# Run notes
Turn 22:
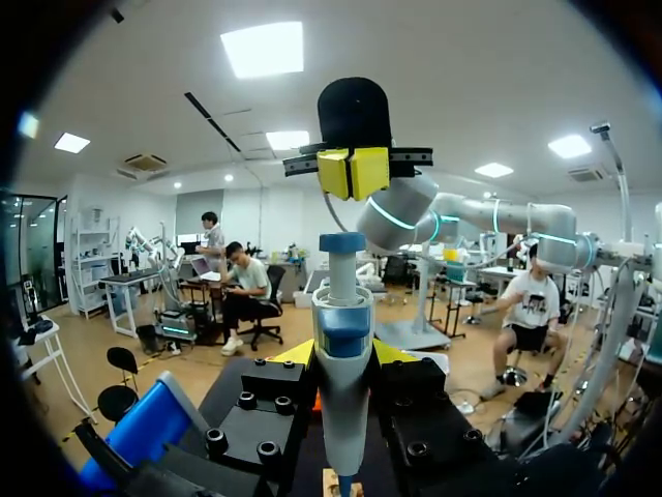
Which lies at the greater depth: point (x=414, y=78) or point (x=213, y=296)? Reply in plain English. Point (x=213, y=296) is more distant.
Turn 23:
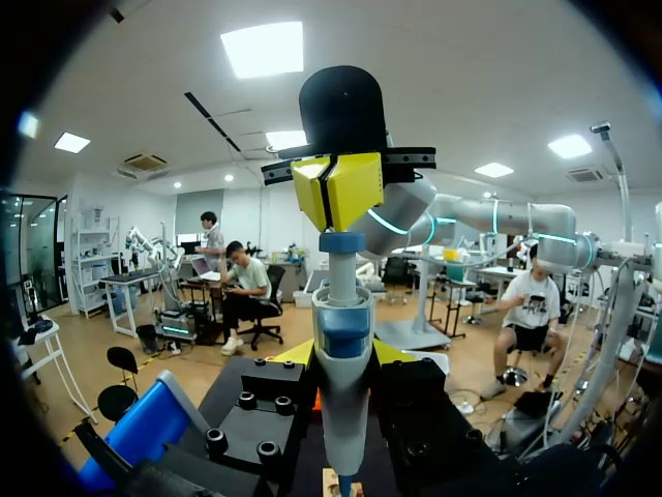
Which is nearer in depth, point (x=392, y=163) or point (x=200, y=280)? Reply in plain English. Looks like point (x=392, y=163).
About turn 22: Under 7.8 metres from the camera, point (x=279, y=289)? yes
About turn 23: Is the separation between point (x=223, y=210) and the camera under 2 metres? no
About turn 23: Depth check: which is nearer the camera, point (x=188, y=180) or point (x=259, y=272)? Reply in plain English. The closer one is point (x=259, y=272).
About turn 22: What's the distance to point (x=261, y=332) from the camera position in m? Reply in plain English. Depth: 2.35 metres.
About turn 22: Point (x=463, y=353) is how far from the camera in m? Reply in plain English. It's 2.02 metres away.
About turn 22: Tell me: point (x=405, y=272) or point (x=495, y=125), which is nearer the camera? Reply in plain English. It looks like point (x=495, y=125) is nearer.
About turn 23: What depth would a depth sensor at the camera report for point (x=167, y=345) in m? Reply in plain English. It's about 1.75 metres away.
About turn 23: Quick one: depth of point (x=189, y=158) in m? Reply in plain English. The depth is 2.87 metres.
